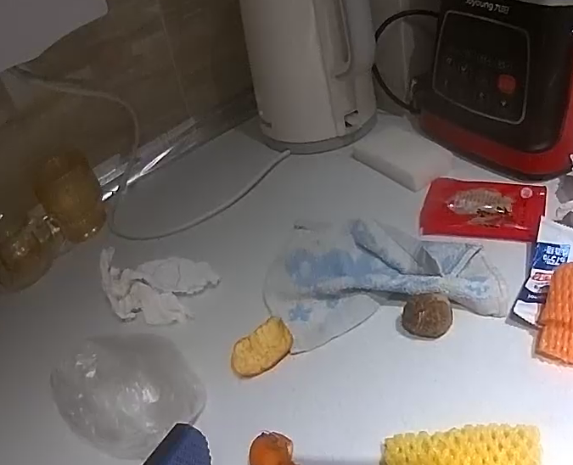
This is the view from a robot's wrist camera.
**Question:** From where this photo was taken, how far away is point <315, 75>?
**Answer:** Roughly 22 inches from the viewpoint.

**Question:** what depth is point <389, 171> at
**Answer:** Close to 22 inches.

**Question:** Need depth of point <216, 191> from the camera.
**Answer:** It's 24 inches away.

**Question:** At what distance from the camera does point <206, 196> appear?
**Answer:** About 24 inches.

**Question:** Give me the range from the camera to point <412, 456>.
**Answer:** About 11 inches from the camera.

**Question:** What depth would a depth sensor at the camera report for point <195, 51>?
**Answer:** I'd estimate 26 inches.

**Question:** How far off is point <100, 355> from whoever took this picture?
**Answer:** 16 inches from the camera.

